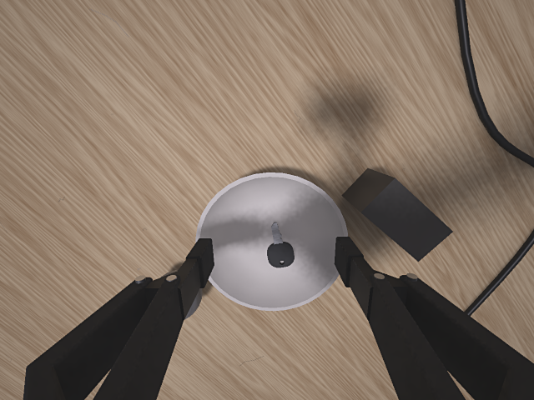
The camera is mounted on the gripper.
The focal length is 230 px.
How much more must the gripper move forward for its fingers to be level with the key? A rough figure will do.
3 centimeters.
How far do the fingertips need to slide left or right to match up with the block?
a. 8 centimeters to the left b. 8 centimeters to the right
b
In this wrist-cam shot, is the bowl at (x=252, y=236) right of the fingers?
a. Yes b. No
b
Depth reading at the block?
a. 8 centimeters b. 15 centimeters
b
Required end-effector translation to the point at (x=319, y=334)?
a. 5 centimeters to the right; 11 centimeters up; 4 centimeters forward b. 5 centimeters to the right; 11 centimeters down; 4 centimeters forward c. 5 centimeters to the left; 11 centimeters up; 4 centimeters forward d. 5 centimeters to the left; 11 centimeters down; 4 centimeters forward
b
